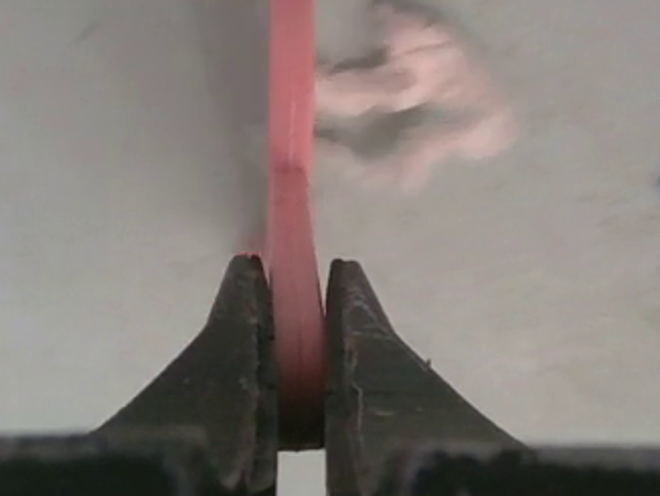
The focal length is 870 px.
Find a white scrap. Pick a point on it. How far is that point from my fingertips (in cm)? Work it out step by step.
Where the fingertips would meet: at (313, 277), depth ≈ 14.9 cm
White scrap: at (411, 90), depth ≈ 31.4 cm
Forward = object depth - fingertip depth = 31.4 - 14.9 = 16.5 cm
Right of the fingertips ≈ 3.4 cm
Down from the fingertips ≈ -4.8 cm
Total distance = √(forward² + right² + down²) = √(16.5² + 3.4² + (-4.8)²) = 17.5 cm
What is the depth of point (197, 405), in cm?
8.3
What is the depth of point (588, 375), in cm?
33.5
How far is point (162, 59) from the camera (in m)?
0.30
